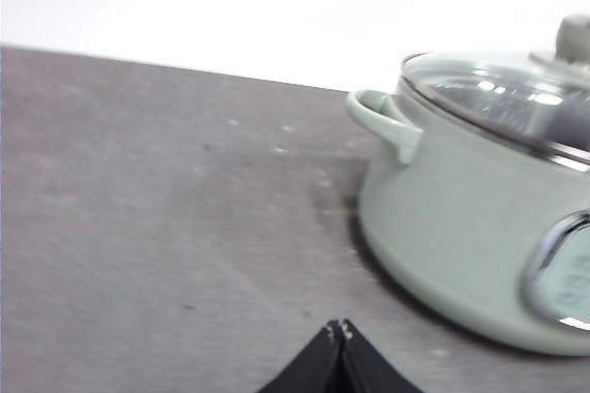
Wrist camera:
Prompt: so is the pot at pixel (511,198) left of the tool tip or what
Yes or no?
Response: no

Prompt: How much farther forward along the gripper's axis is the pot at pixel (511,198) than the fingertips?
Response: 0.135 metres

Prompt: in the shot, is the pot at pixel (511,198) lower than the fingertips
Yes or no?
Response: no

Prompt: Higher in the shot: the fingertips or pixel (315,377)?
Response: the fingertips

